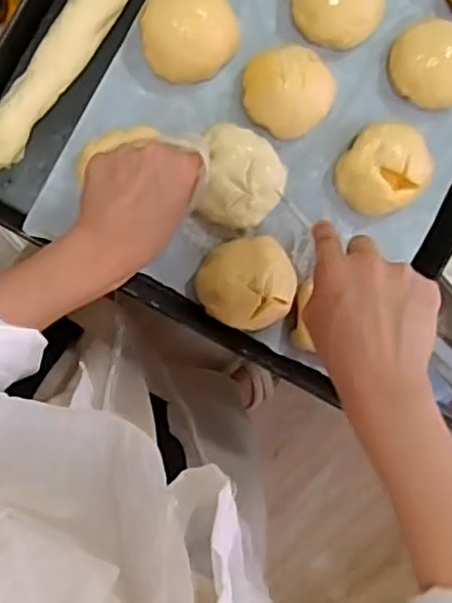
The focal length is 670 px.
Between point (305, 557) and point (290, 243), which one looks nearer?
point (290, 243)

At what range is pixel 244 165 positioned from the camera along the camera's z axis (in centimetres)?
51.9

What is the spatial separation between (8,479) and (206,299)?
0.259 m

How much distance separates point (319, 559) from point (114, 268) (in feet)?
3.899

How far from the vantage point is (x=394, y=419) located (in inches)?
15.29

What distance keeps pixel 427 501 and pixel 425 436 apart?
34 mm

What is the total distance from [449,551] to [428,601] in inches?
1.06

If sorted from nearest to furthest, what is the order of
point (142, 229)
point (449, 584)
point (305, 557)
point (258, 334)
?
point (449, 584) < point (142, 229) < point (258, 334) < point (305, 557)

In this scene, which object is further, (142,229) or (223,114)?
(223,114)

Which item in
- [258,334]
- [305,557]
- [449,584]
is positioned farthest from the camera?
[305,557]

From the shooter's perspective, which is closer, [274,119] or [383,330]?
[383,330]

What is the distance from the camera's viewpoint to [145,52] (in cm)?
51.8

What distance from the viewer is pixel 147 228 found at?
450 millimetres

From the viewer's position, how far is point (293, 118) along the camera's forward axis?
1.737 feet

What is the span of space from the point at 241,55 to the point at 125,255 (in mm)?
214

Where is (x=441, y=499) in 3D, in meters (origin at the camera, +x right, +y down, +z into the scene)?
(0.113, 0.104, 0.375)

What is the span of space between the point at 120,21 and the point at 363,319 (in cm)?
30.7

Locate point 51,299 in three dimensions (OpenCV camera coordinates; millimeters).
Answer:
(-109, -2, 414)

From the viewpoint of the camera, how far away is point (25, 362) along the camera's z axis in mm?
406

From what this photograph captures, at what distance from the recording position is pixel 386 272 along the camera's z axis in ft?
1.340

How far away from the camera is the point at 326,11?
52.9 cm

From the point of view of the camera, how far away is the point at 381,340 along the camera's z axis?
401 millimetres

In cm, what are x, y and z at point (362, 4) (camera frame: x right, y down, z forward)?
(10.9, -23.7, 53.0)
